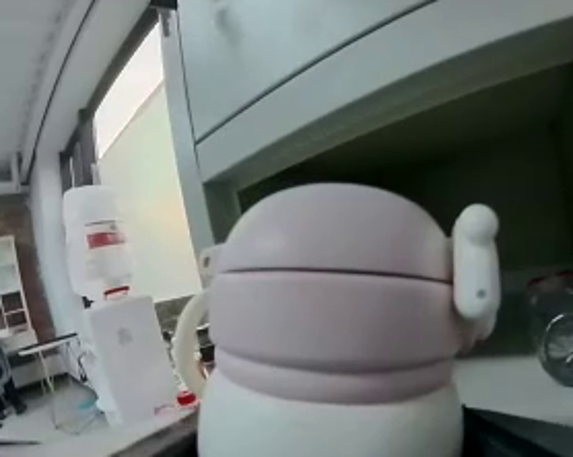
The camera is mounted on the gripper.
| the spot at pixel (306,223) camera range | 7.1 centimeters. |
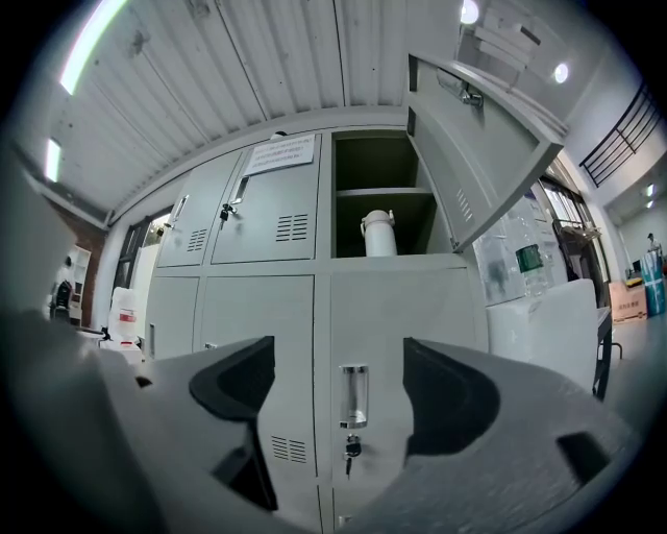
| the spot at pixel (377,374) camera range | 20.7 centimeters. |
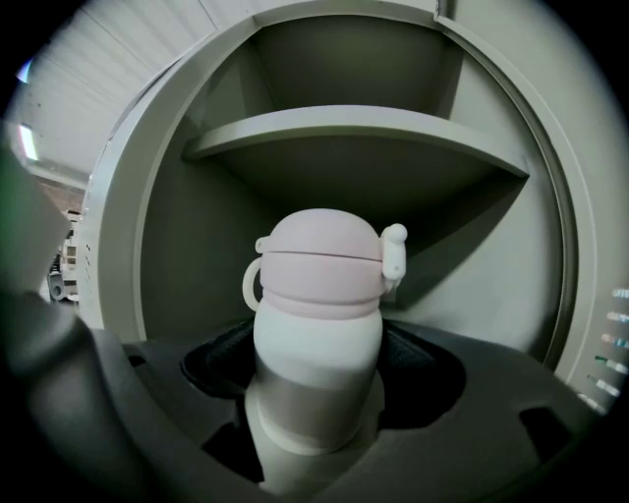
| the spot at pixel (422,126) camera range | 6.6 centimeters. |
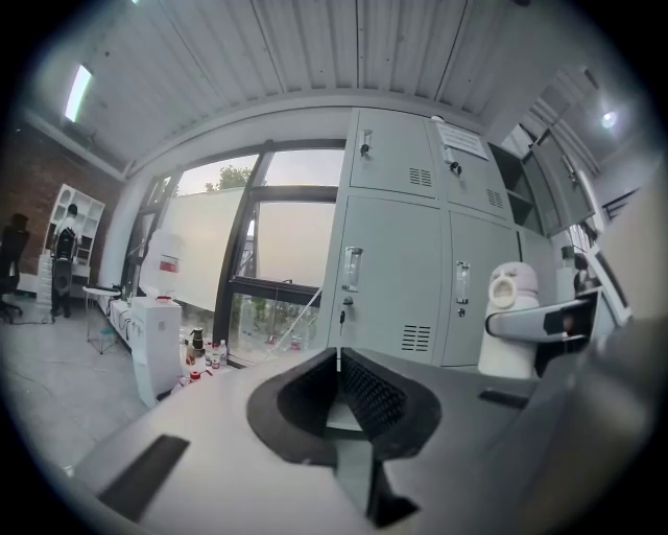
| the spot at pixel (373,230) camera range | 38.3 centimeters. |
